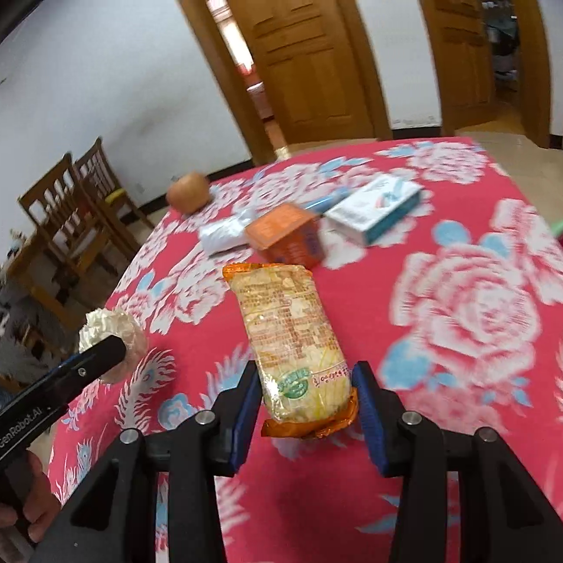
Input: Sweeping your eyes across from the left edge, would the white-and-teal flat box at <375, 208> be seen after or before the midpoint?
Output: after
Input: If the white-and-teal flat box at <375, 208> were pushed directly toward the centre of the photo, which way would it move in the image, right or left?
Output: left
